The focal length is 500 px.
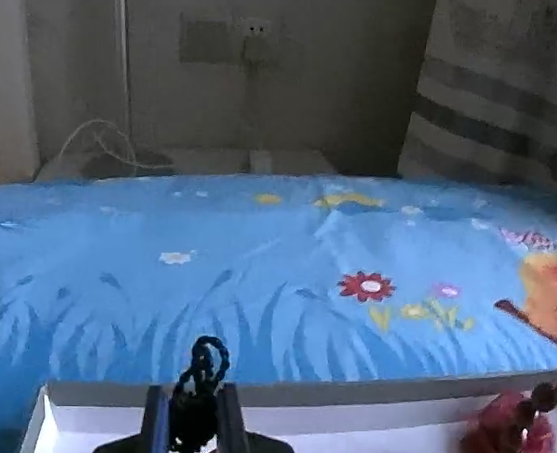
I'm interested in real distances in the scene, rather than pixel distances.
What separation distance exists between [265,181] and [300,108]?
0.518 m

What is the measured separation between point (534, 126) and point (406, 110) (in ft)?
1.159

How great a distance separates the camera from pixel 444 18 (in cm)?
65.8

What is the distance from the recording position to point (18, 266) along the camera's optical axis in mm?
296

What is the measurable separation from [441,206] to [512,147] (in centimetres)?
27.6

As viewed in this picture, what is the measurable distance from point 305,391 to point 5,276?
8.21 inches

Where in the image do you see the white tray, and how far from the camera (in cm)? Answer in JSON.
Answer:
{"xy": [324, 392], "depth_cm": 20.3}

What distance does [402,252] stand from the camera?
370mm

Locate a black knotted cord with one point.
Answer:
(206, 366)

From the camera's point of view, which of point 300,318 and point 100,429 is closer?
point 100,429

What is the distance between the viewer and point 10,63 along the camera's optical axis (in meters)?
0.717

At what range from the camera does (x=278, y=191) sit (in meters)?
0.429

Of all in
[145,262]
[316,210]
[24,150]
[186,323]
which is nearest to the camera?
[186,323]

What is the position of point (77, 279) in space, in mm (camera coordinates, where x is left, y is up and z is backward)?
(126, -33, -295)

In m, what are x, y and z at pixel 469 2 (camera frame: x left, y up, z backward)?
(-0.275, 0.313, -0.613)

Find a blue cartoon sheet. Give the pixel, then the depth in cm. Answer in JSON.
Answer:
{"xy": [113, 298], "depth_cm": 28.7}

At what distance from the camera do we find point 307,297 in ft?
1.014

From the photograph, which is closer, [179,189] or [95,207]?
[95,207]

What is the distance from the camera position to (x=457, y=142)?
0.660 m

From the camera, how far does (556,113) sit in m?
0.609
